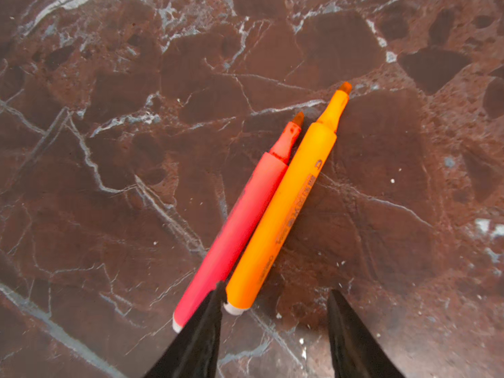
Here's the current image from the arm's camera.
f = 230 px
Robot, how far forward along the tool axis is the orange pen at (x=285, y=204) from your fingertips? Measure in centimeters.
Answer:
The orange pen at (x=285, y=204) is 3.3 cm ahead.
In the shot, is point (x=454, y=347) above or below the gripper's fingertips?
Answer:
Point (x=454, y=347) appears below the gripper's fingertips in the shot.
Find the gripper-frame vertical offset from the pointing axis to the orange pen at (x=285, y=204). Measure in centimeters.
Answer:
It's 2.5 cm up.
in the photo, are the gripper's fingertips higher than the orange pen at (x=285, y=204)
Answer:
No.
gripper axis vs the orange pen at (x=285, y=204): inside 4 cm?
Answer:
yes
